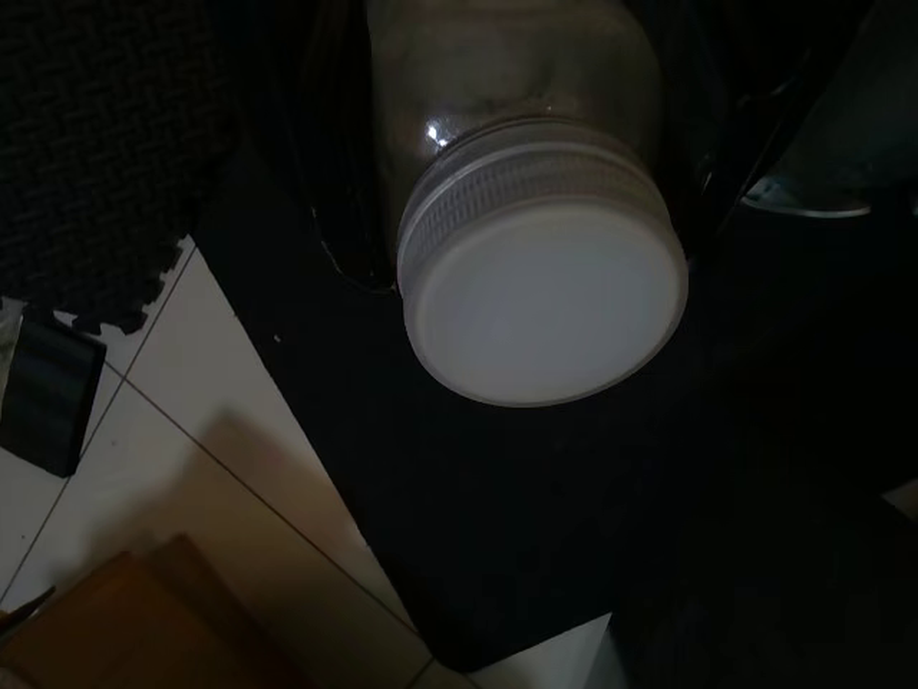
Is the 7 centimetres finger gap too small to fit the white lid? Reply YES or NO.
NO

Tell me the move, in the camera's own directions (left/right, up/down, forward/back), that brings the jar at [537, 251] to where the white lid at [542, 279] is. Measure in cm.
right: 0.1 centimetres, down: 0.3 centimetres and forward: 0.3 centimetres

